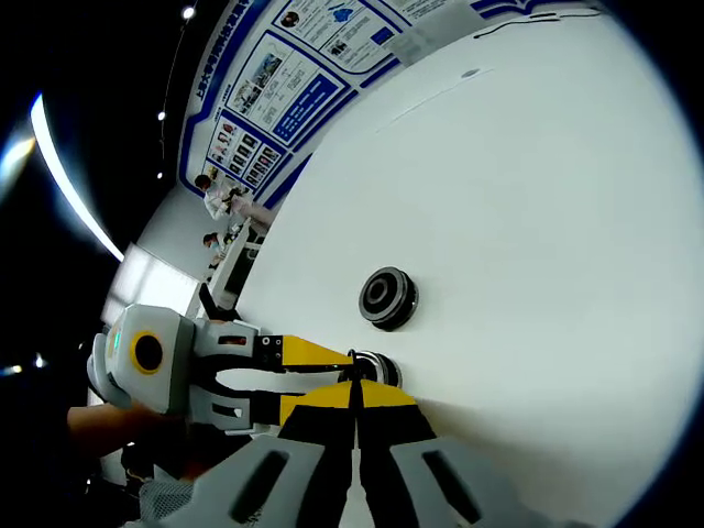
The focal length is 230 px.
- depth of the surface at x=180, y=267: 320.6 centimeters
- the surface at x=492, y=295 depth from viewpoint: 11.7 centimeters
- distance from camera to the surface at x=396, y=259: 19.5 centimeters
